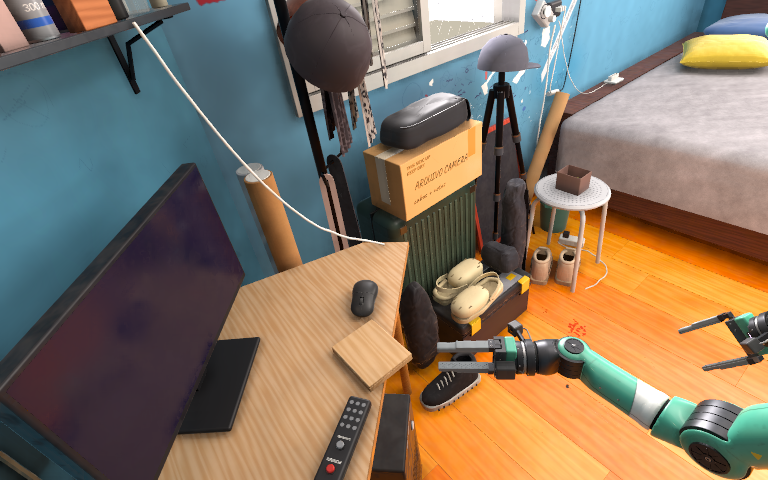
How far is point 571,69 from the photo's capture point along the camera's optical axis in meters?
2.239

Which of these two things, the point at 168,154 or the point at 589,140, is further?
the point at 589,140

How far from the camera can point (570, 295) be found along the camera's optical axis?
1838 mm

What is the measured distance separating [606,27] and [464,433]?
7.485ft

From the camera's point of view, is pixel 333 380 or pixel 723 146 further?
pixel 723 146

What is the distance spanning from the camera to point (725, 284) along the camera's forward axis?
177.0 cm

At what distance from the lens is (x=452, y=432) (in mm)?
1413

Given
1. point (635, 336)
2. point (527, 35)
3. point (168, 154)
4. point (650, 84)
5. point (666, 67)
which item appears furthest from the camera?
point (666, 67)

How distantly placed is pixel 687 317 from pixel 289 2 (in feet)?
6.050

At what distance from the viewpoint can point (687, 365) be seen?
4.901 feet

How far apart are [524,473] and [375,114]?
1.315m

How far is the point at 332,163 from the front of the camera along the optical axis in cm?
121.6

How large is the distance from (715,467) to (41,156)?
3.834ft

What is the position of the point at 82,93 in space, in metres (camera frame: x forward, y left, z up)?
(0.786, 0.581, 0.283)

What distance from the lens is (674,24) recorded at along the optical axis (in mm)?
2825

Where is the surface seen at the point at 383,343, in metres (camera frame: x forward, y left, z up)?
(0.857, 0.001, -0.218)

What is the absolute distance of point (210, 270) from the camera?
0.859 meters

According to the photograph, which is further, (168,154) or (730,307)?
(730,307)

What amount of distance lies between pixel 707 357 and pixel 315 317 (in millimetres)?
1484

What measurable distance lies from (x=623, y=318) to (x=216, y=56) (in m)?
1.774

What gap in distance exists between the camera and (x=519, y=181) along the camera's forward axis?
1607mm

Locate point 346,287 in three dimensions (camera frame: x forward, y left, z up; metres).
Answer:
(1.039, 0.096, -0.121)

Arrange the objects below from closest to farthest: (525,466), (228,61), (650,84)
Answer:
(228,61)
(525,466)
(650,84)
